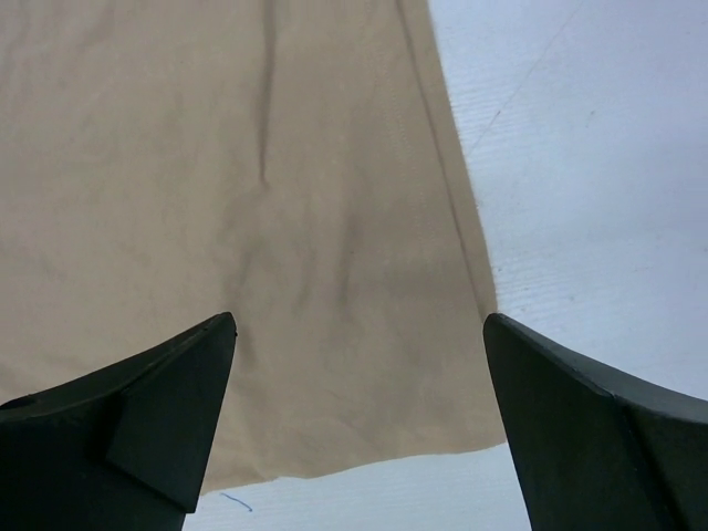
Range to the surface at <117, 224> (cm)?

Around 26.5 cm.

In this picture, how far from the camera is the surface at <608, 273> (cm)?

Around 24.3 cm.

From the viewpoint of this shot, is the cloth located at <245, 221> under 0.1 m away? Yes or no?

No.

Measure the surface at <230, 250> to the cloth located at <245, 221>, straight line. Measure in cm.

Around 2.0 cm.

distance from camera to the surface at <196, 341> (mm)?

Around 116 mm.

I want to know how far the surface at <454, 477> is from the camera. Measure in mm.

Around 276 mm.

